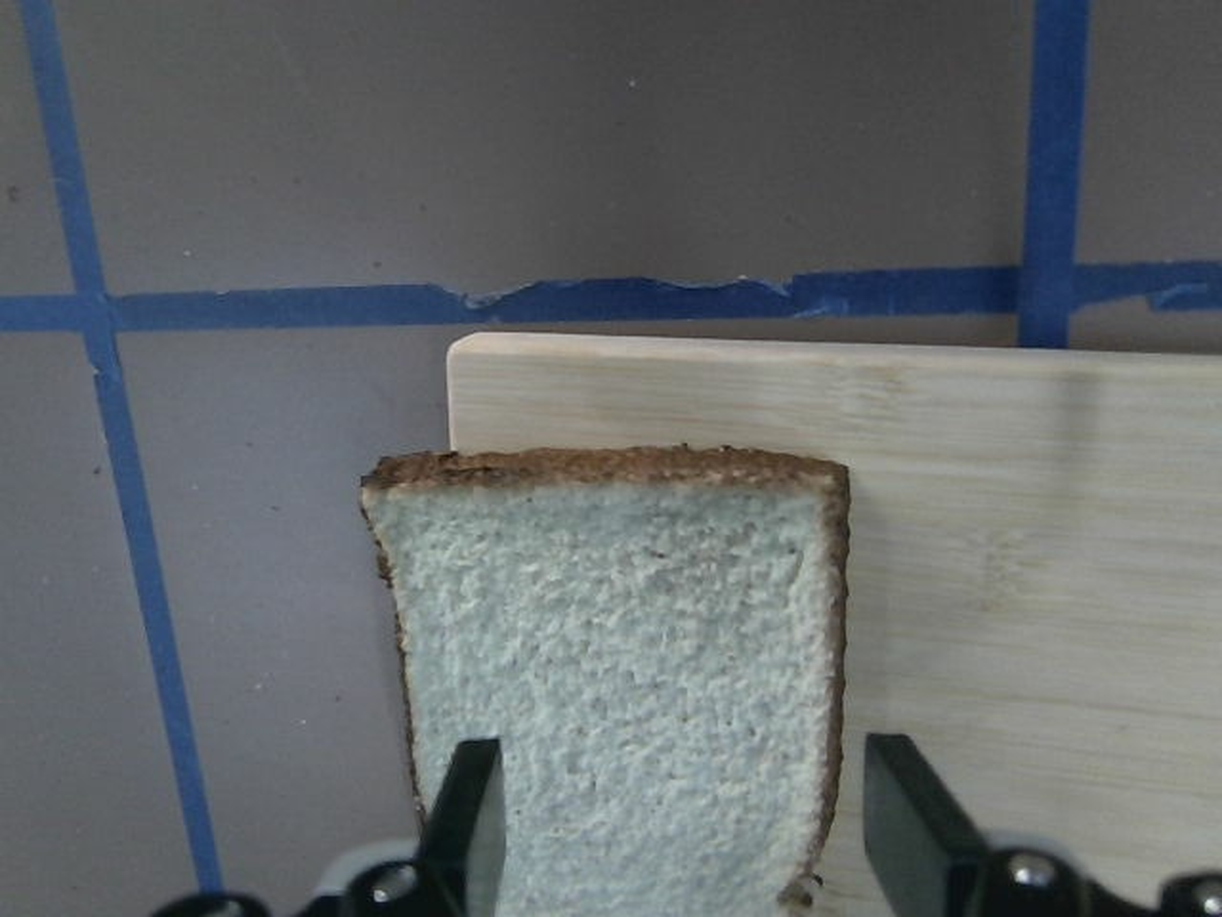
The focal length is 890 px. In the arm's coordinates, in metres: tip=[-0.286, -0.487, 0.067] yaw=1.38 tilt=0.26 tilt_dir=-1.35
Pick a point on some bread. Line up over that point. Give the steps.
Bread: at (625, 612)
Going straight down, the gripper lands at: (705, 697)
Gap right in the picture ≈ -0.017 m
Gap up in the picture ≈ 0.018 m
Picture right, in the arm's axes = (cos(yaw), sin(yaw)) = (cos(1.38), sin(1.38)) = (0.190, 0.982)
Picture up, in the arm's axes = (-sin(yaw), cos(yaw)) = (-0.982, 0.190)
Move = gap right × picture right + gap up × picture up = -0.017 × (0.190, 0.982) + 0.018 × (-0.982, 0.190) = (-0.021, -0.013) m
Goal = tip + move = (-0.286, -0.487) + (-0.021, -0.013) = (-0.307, -0.500) m
Distance to move = √((-0.021)² + (-0.013)²) = 0.025 m
Lined up before moving (within 0.02 m)? 0.025 ≥ 0.02, so no
